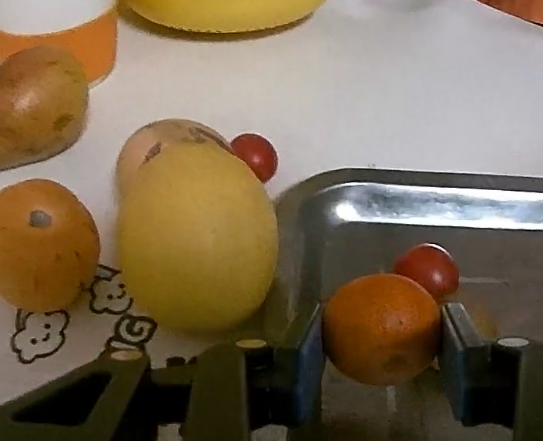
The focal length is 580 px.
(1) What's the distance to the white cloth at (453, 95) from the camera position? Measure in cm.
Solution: 34.1 centimetres
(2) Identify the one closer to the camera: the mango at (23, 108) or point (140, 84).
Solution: the mango at (23, 108)
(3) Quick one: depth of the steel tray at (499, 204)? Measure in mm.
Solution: 243 millimetres
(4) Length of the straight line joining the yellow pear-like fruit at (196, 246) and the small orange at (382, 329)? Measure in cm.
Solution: 6.3 centimetres
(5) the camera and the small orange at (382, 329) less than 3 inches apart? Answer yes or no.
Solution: no
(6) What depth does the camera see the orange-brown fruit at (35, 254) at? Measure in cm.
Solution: 18.1 centimetres
